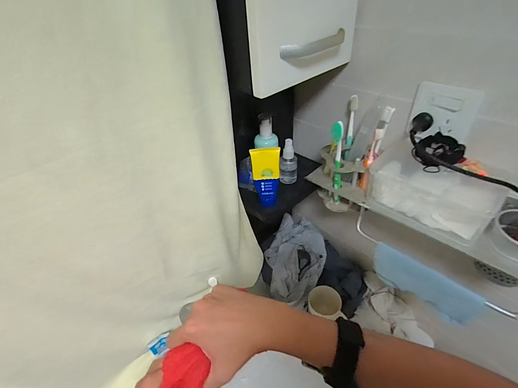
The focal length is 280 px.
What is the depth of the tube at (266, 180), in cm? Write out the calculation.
Edges: (264, 147), (269, 207)
Real span: about 11.2 cm
Apparent span = sqrt((269 - 264)^2 + (207 - 147)^2) = 60 px
Distance from the camera = focal length * real span / apparent span = 280 * 11.2 / 60 = 52.3 cm
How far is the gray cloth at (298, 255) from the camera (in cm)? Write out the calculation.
Edges: (310, 222), (274, 299)
Real span: about 23.5 cm
Apparent span = sqrt((310 - 274)^2 + (299 - 222)^2) = 85 px
Distance from the camera = focal length * real span / apparent span = 280 * 23.5 / 85 = 77.4 cm
